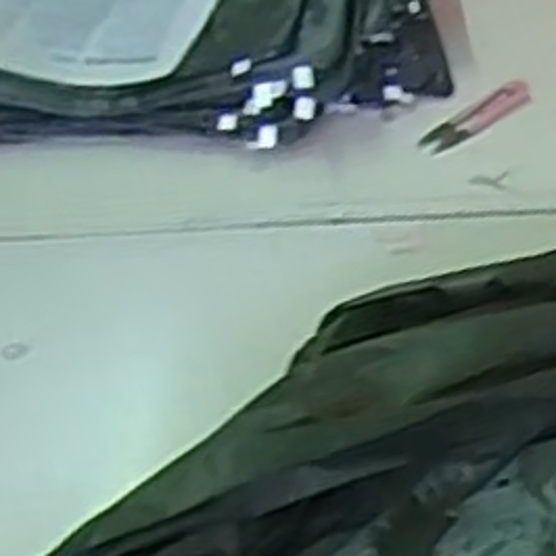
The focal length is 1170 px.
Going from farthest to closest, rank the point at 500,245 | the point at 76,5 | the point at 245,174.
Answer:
the point at 76,5
the point at 245,174
the point at 500,245

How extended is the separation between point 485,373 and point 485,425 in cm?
2.3

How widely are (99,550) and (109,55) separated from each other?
494 mm

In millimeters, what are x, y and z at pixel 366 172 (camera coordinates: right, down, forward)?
(56, -65, 735)

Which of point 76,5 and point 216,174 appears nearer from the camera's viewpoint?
point 216,174

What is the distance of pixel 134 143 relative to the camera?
801mm

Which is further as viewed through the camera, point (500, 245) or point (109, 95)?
point (109, 95)

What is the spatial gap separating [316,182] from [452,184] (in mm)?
84

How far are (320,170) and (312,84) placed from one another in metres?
0.059

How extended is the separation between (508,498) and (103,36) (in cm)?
53.7

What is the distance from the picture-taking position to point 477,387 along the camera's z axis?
49.6 centimetres

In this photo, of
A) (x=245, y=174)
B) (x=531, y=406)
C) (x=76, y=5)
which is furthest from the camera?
(x=76, y=5)

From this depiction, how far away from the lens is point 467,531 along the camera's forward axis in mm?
487

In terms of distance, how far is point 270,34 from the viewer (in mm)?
773

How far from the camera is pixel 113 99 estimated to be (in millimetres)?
814

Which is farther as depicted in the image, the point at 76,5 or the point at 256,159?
the point at 76,5

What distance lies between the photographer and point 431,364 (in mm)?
516

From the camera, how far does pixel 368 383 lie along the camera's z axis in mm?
511

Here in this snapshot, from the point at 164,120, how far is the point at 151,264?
0.422ft

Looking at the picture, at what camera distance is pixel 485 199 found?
713mm

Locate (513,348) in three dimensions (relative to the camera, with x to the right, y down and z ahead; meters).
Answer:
(0.106, 0.031, 0.521)

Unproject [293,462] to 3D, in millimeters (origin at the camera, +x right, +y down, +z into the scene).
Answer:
(6, 74, 463)

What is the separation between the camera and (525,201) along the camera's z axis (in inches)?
27.88
